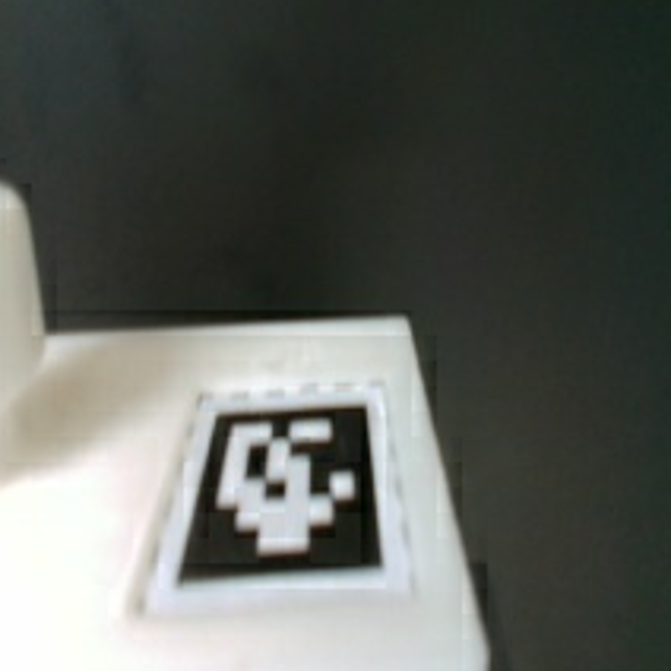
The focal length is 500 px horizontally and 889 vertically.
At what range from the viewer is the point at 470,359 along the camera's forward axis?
0.135 m

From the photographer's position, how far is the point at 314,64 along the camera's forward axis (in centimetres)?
11.9

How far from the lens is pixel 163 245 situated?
129 millimetres

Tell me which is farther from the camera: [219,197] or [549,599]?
[549,599]

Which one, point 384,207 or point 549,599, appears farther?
point 549,599

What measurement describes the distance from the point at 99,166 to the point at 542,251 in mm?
113

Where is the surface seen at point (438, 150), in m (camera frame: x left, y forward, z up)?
(-0.025, 0.123, 0.026)

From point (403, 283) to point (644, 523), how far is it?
0.082m

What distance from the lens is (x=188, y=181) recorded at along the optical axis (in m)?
0.126

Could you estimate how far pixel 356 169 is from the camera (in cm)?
12.4

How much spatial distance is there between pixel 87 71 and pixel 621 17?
0.126 m

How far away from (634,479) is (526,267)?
0.050 m

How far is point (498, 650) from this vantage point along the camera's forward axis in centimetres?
15.5

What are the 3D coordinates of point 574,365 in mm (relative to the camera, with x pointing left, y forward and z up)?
(-64, 135, -5)

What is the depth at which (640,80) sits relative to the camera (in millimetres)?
119

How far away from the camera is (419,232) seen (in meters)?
0.128

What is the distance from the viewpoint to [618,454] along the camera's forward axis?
0.140 m

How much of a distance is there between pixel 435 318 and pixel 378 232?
0.067 feet

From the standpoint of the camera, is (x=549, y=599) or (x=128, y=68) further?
(x=549, y=599)

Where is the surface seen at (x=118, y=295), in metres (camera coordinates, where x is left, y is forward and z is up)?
(0.057, 0.133, 0.006)

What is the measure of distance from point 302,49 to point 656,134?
0.087 metres
